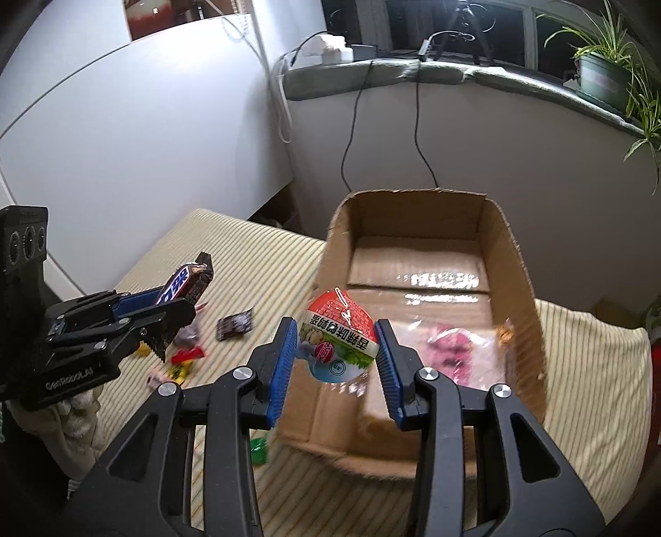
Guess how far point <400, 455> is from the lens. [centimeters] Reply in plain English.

The camera is separated from point <400, 455> by 14.5 centimeters.

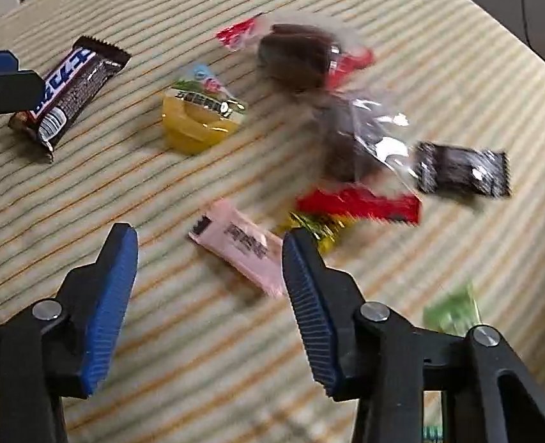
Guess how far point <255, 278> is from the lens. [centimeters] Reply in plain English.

The camera is separated from point <255, 278> by 15.7 centimeters.

